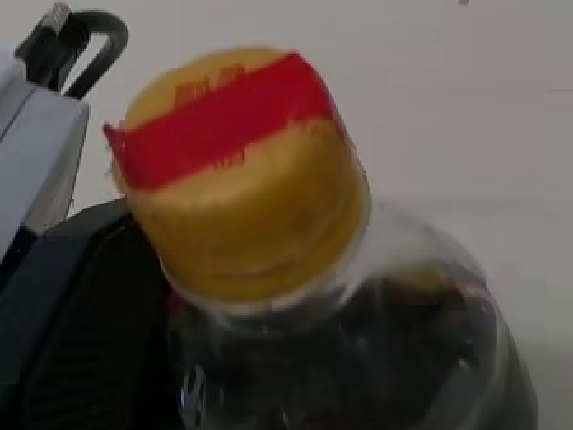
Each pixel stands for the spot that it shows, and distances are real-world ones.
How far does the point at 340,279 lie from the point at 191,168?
0.095ft

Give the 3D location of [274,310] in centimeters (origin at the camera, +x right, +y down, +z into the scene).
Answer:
(-0.1, 1.2, 8.7)

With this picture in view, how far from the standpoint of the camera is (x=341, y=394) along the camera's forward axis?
98 millimetres

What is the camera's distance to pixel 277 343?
3.75 inches

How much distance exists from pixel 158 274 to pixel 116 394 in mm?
19

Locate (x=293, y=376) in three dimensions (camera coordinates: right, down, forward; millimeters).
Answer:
(1, 23, 98)

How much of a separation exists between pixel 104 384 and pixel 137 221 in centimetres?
1.9

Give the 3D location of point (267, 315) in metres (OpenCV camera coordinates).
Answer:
(-0.002, 0.013, 0.091)

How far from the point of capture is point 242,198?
2.77 inches

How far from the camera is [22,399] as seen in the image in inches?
2.43

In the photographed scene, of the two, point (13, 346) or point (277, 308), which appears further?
point (277, 308)

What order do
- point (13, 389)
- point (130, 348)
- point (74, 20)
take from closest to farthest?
point (13, 389) < point (130, 348) < point (74, 20)

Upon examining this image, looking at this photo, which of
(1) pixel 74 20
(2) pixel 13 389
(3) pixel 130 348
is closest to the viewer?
(2) pixel 13 389

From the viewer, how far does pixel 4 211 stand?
0.10m

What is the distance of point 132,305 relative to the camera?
0.278ft

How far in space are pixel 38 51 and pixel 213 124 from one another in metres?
0.07

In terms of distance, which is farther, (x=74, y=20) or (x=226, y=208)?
(x=74, y=20)

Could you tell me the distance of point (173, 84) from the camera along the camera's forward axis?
0.08 meters

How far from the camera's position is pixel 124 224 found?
8.3cm

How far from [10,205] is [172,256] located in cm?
3.4

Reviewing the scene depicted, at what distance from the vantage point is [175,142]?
7.4 centimetres

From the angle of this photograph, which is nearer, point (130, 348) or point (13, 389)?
point (13, 389)

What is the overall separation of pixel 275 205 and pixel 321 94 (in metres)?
0.01
